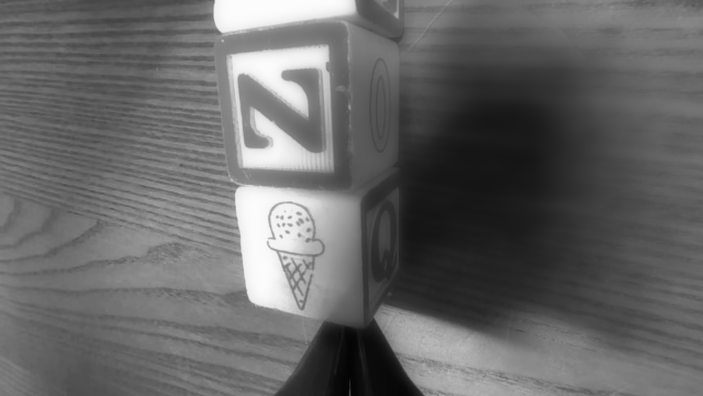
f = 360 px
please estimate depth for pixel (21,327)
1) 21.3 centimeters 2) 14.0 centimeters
1
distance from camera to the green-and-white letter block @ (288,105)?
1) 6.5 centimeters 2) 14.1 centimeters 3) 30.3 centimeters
1
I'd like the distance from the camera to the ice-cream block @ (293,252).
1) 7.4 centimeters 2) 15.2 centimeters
1
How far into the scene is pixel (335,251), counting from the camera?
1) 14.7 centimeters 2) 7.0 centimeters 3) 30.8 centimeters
2
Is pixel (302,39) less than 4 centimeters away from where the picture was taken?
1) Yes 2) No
2
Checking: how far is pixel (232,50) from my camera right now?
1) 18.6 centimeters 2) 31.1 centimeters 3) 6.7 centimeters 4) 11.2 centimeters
3
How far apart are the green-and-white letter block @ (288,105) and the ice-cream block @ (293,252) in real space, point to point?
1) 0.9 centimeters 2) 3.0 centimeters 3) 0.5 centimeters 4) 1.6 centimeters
2
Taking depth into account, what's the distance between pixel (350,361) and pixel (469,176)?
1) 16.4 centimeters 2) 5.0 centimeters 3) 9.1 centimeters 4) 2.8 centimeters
2
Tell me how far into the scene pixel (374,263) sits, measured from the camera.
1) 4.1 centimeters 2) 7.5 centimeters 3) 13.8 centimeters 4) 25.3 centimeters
2
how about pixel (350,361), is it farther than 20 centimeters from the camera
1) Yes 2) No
2
